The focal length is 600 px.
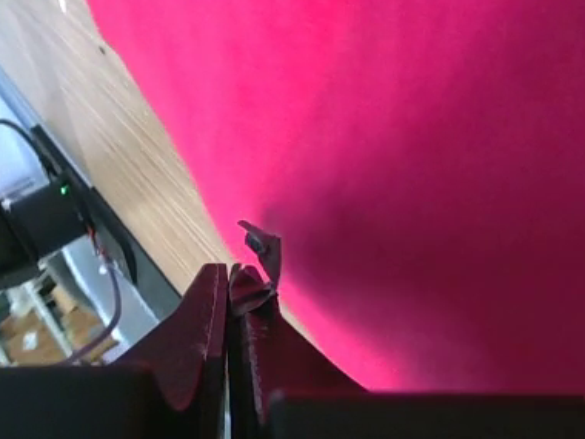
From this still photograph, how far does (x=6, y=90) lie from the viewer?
656mm

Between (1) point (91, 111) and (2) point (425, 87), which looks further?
(1) point (91, 111)

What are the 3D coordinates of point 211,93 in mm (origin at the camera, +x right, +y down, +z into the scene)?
(-24, -38, 177)

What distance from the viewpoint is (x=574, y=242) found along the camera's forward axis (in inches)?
4.04

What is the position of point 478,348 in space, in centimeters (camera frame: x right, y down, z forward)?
(3.9, 2.7, 13.1)

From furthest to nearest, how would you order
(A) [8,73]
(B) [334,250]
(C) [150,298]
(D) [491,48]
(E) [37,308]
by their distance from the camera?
(E) [37,308], (A) [8,73], (C) [150,298], (B) [334,250], (D) [491,48]

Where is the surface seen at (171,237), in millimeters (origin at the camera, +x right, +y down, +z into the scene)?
(-81, 12, 401)

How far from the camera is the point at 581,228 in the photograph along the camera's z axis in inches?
3.96

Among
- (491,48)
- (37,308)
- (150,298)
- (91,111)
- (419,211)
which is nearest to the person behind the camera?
(491,48)

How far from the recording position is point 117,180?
1.456 feet

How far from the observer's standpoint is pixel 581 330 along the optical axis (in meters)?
0.110

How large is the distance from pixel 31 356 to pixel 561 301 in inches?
167.72

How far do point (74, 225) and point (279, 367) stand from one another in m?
0.525

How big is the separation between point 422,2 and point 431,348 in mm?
78

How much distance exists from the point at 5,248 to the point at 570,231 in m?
0.516

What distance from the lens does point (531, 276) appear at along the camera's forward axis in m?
0.111

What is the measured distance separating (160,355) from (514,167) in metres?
0.065

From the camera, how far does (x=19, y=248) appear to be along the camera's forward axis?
531mm

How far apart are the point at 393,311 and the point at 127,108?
237mm

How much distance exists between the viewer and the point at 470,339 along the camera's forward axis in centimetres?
13.1

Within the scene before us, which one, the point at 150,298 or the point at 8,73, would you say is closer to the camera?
the point at 150,298

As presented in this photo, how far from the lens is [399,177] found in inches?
4.86

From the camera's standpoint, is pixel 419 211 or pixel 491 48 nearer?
pixel 491 48
